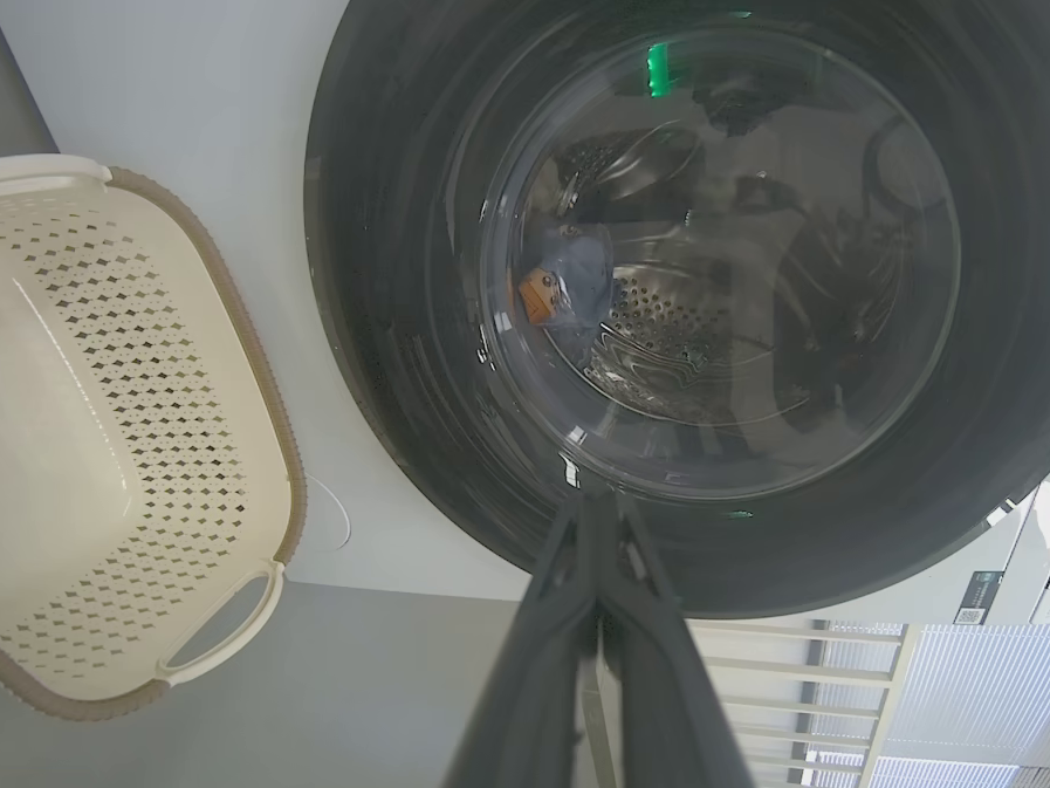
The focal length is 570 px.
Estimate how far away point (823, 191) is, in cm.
34.5
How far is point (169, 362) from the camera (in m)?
0.415
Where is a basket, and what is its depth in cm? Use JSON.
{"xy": [86, 468], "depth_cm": 42.3}
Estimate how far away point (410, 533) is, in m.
0.521
